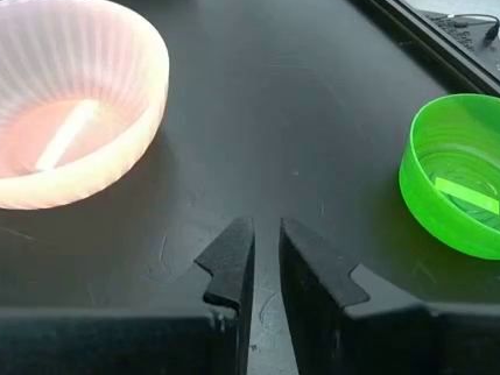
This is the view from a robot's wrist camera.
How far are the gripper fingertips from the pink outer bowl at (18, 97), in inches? 10.4 in
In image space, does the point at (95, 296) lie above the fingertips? no
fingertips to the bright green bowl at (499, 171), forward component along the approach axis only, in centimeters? 16.5 cm
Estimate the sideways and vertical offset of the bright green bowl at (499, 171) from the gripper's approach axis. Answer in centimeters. 19.5 cm to the right; 4.5 cm down
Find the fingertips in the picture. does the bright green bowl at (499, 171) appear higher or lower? higher
